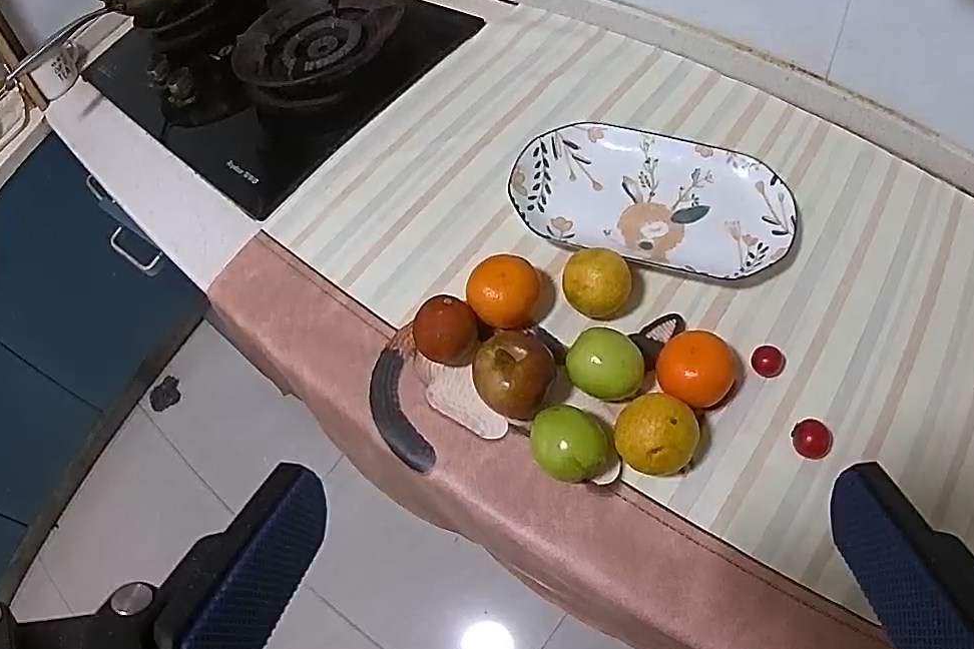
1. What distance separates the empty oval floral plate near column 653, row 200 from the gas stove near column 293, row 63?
52.0 cm.
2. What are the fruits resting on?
A striped cloth with a pink border
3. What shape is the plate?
A long oval
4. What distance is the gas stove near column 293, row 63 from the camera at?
72.5 cm.
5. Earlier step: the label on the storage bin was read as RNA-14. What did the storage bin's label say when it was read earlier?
The storage bin's label said RNA-14.
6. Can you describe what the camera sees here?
Several round fruits in orange, yellow, green and brownish red are grouped on a striped cloth with a pink border, with two small red round items off to the right. An empty plate with a floral and animal design sits behind them, and a black gas stove is at the upper left. Two dark blue gripper fingers show at the bottom corners, above a pale tiled floor.
